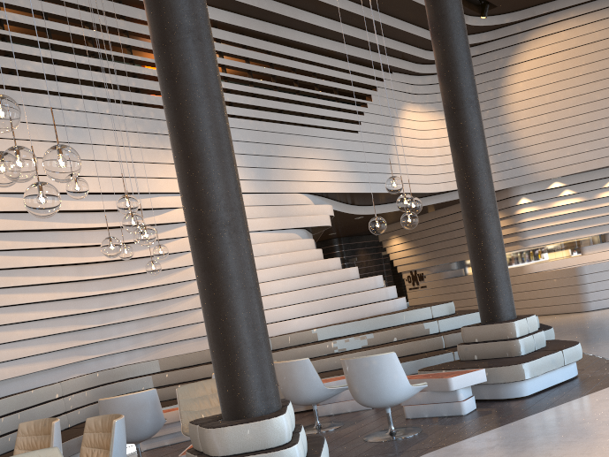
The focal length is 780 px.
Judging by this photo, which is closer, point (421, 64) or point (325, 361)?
point (325, 361)

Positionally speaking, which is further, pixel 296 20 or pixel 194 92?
pixel 296 20

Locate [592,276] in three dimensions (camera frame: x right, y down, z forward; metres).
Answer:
(5.62, 0.95, 15.45)

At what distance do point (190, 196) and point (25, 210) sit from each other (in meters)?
3.74

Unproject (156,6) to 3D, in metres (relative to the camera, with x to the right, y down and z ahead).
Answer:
(-0.88, -1.30, 4.78)

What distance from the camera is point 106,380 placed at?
9237 millimetres

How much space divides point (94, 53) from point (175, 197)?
187 centimetres

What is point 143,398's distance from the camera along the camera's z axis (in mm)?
7118

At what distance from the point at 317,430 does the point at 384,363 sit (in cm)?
148

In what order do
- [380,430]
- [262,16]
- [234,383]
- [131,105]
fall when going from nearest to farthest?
[234,383], [380,430], [131,105], [262,16]

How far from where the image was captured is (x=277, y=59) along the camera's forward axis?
482 inches

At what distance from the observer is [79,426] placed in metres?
8.46

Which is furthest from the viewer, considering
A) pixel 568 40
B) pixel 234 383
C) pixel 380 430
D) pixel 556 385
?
pixel 568 40

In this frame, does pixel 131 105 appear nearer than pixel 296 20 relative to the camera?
Yes

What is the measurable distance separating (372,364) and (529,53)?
1104 cm

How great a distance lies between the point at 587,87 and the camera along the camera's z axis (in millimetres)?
15556

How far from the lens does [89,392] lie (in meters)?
8.97

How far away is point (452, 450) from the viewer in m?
5.81

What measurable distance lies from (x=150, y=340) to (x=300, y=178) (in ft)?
12.3

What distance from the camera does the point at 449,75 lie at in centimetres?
848

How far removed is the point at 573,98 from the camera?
15631 millimetres

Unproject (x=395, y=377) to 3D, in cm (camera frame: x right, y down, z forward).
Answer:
(78, 126, 657)

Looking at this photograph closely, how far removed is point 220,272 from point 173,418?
428cm
